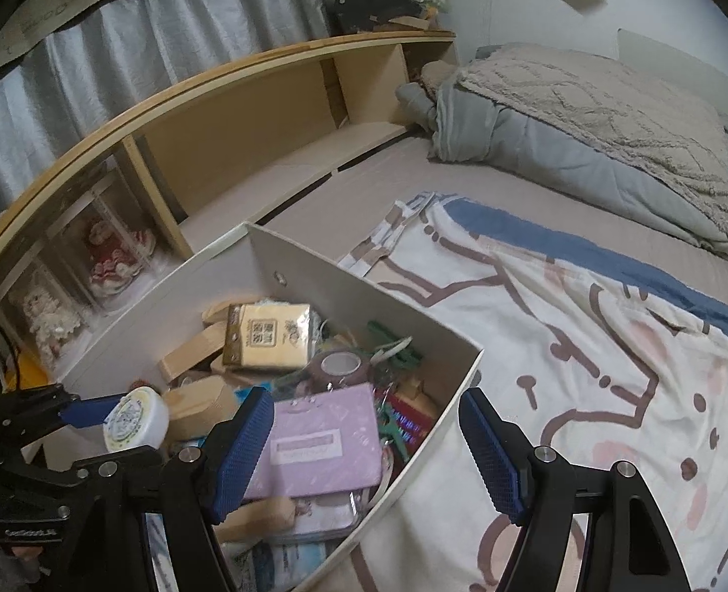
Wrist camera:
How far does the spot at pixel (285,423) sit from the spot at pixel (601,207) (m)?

~0.631 meters

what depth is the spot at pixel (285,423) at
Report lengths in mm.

~184 millimeters

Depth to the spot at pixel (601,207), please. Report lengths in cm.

~45.2 centimeters

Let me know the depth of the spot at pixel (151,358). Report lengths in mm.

~261 millimeters

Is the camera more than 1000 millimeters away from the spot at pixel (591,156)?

no

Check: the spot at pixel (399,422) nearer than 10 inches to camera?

yes

